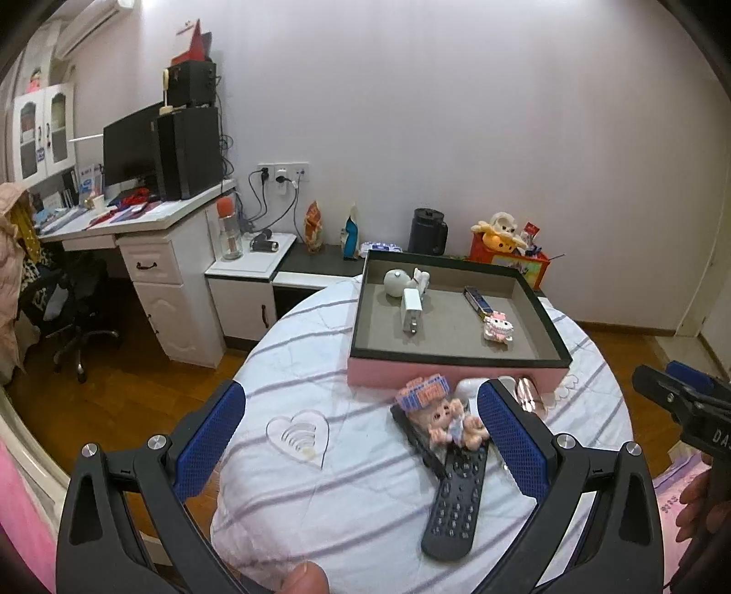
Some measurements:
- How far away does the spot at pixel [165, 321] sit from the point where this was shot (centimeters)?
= 100.1
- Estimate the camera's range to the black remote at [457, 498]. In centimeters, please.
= 19.5
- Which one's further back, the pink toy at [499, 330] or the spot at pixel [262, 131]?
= spot at pixel [262, 131]
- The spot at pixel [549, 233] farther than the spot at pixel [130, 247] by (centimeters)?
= 39.6
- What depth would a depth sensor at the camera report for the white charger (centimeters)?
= 37.1
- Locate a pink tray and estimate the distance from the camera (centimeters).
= [457, 373], 29.2 cm
